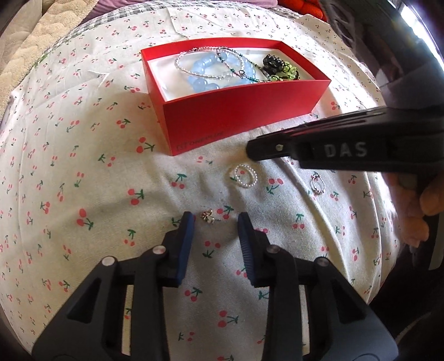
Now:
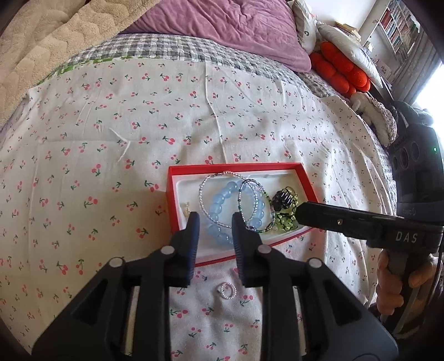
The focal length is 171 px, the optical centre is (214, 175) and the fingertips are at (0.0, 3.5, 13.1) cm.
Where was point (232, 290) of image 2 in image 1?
[250, 175]
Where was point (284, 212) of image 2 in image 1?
[280, 76]
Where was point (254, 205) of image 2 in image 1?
[240, 63]
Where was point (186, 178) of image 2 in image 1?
[162, 59]
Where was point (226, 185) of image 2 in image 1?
[205, 55]
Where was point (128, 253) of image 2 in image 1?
[108, 146]
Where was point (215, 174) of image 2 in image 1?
[191, 50]
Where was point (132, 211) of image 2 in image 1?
[112, 109]
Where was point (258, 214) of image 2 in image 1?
[248, 69]
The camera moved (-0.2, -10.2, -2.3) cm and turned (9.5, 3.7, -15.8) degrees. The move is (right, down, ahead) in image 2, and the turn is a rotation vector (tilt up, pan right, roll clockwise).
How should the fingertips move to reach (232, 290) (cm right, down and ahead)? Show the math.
Same point in image 1: (250, 175)
Lens distortion: too large to triangulate
Depth by eye ≈ 16.3 cm
Right of the camera ≈ 2.0 cm
Down from the camera ≈ 13.2 cm
From the fingertips = (right, down, depth) − fingertips = (2.0, 13.2, 16.3) − (0.0, 3.5, 13.1) = (2.0, 9.7, 3.2) cm
Is that point where the fingertips would close? no
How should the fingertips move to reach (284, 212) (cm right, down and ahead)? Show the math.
Same point in image 1: (280, 76)
Lens distortion: too large to triangulate
Depth by eye ≈ 19.3 cm
Right of the camera ≈ 8.5 cm
Down from the camera ≈ 4.6 cm
From the fingertips = (right, down, depth) − fingertips = (8.5, 4.6, 19.3) − (0.0, 3.5, 13.1) = (8.5, 1.1, 6.2) cm
Is that point where the fingertips would close? no
